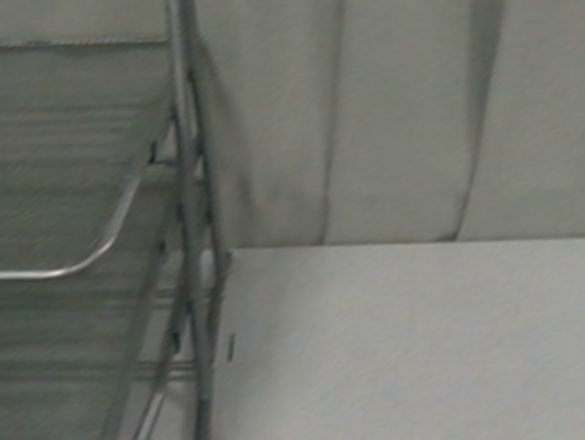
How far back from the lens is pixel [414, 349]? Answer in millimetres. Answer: 602 mm, roughly.
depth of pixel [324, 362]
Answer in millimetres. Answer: Depth: 589 mm.
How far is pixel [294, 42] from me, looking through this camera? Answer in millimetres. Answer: Depth: 665 mm.
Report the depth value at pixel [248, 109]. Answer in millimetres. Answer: Somewhere near 689 mm.
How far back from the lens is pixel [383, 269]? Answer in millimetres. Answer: Roughly 705 mm from the viewpoint.
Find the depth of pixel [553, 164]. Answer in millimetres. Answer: It's about 710 mm away.
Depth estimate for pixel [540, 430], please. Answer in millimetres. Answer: I'd estimate 524 mm.
